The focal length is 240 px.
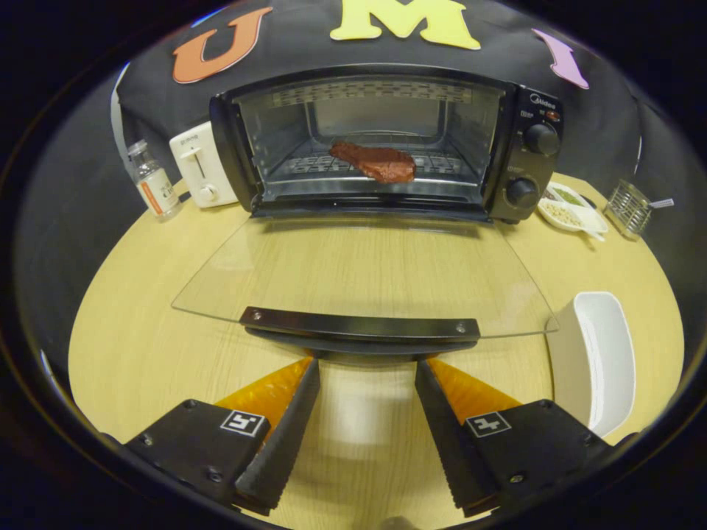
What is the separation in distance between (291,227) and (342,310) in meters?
0.145

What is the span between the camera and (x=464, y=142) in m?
0.248

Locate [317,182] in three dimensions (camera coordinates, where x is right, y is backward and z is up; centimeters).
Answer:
(-4.5, -26.4, 11.2)

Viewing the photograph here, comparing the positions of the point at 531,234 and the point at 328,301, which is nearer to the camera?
the point at 328,301

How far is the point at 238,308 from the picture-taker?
0.187m

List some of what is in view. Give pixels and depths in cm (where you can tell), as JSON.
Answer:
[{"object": "steak", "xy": [376, 162], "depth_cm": 22.6}, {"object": "toaster oven door", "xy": [365, 276], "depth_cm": 20.4}, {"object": "wooden table", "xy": [137, 346]}]

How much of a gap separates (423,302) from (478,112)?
24.7 cm

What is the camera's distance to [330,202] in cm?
24.9

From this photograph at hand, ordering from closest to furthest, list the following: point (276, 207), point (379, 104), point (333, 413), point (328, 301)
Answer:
point (333, 413), point (328, 301), point (276, 207), point (379, 104)

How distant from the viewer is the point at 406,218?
26.5cm

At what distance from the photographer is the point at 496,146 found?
0.540 ft

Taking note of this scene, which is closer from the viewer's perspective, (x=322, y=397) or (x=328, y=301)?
(x=322, y=397)

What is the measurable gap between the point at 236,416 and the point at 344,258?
0.588 ft

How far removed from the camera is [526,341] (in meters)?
0.136

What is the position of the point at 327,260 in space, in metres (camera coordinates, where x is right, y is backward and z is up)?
(-0.025, -0.224, 0.005)

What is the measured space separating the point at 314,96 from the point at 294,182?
13.4 centimetres

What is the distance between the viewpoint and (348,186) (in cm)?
25.5

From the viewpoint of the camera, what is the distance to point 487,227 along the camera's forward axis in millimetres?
247
